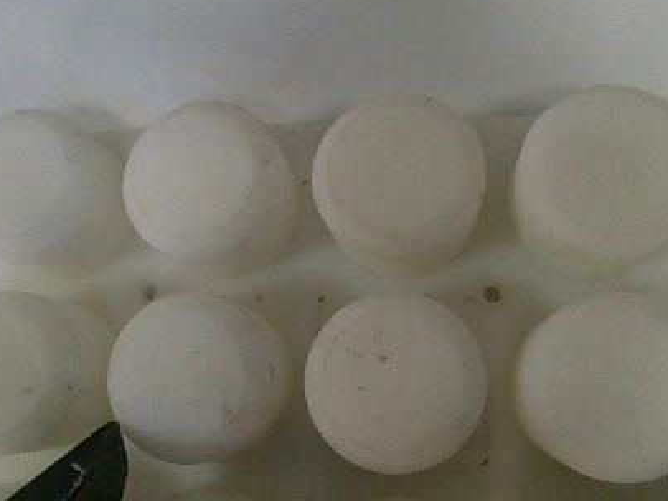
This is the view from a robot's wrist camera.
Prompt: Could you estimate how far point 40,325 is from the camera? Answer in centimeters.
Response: ~9.9 centimetres.

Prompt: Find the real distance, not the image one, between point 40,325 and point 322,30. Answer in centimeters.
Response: ~7.1 centimetres.

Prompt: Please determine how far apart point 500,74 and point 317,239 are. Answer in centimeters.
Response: ~4.3 centimetres.

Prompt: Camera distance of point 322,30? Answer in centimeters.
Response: ~12.4 centimetres.

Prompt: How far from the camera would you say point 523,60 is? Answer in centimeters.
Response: ~11.6 centimetres.

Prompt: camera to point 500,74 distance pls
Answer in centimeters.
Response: ~11.6 centimetres.

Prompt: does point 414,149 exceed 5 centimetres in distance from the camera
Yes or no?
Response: Yes.

